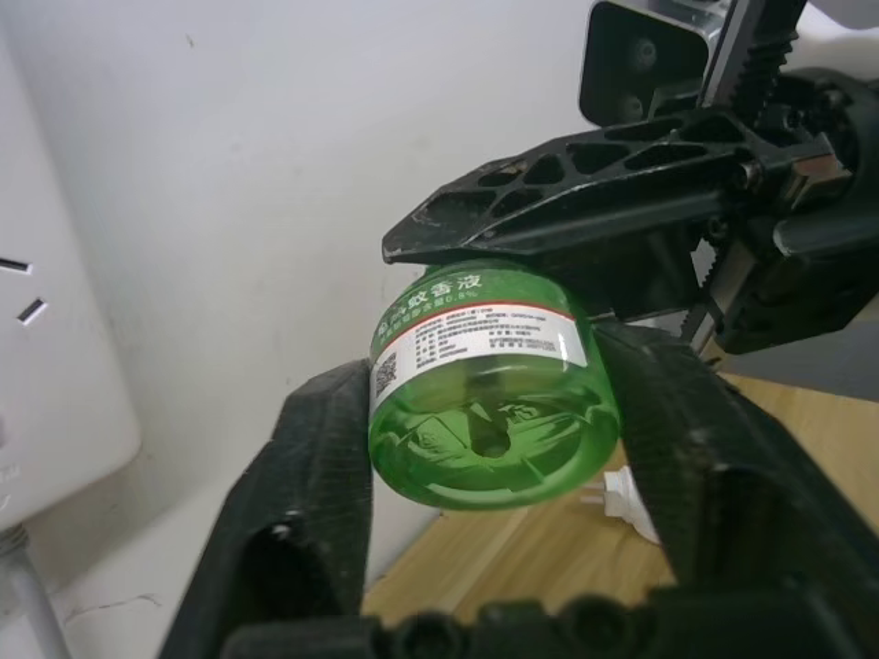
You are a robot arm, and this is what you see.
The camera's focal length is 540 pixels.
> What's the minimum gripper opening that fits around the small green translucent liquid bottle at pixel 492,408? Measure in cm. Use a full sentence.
The width across the small green translucent liquid bottle at pixel 492,408 works out to 4 cm.
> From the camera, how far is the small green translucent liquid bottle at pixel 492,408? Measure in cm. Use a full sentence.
The depth of the small green translucent liquid bottle at pixel 492,408 is 8 cm.
